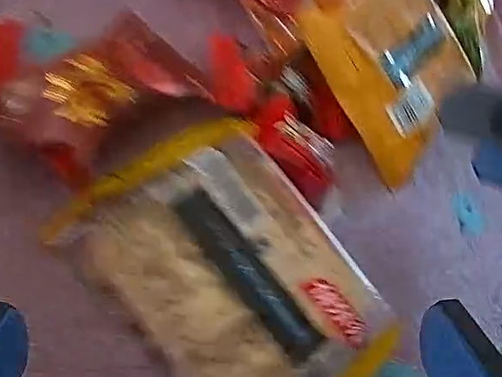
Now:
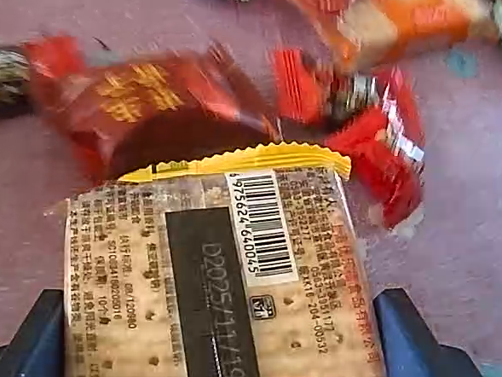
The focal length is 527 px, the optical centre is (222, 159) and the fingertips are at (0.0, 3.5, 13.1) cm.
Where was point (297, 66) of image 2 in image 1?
[232, 55]
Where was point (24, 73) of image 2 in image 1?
out of view
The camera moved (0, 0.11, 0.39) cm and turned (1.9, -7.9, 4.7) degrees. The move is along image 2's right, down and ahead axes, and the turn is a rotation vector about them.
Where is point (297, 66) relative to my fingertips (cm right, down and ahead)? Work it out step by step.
In image 1: (232, 55)
Lens distortion: small
Without the rotation = (232, 55) rotated by (-1.9, 7.9, -4.7) degrees = (297, 69)
Disparity in y = 69 − 66 = 3 px, too small to triangulate
Depth by eye ≈ 19.5 cm
Right of the camera = (x − centre x) × depth / focal length = (297 − 222) × 19.5 / 527 = 2.8 cm
Down from the camera = (y − centre y) × depth / focal length = (66 − 159) × 19.5 / 527 = -3.4 cm
Offset = (right, down, depth) − fingertips = (2.8, -3.4, 19.5) − (0.0, 3.5, 13.1) = (2.8, -6.9, 6.4) cm
Between the fingers? no
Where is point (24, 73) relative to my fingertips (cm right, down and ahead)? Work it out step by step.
In image 1: out of view, so can't triangulate
Depth by eye ≈ 16.7 cm
Right of the camera ≈ -6.7 cm
Down from the camera ≈ -2.9 cm
Offset = (right, down, depth) − fingertips = (-6.7, -2.9, 16.7) − (0.0, 3.5, 13.1) = (-6.7, -6.4, 3.6) cm
Between the fingers? no
